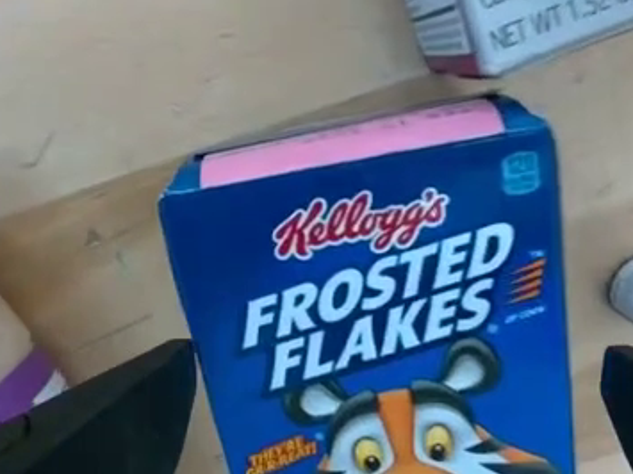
the surface at [626, 168]/the surface at [414, 442] closer to camera: The surface at [414, 442].
3D dist the surface at [286, 332] to the surface at [626, 168]: 3.9in.
camera-to-surface at [369, 93] distance: 5.5in.
the surface at [286, 332] camera depth: 4.4in.
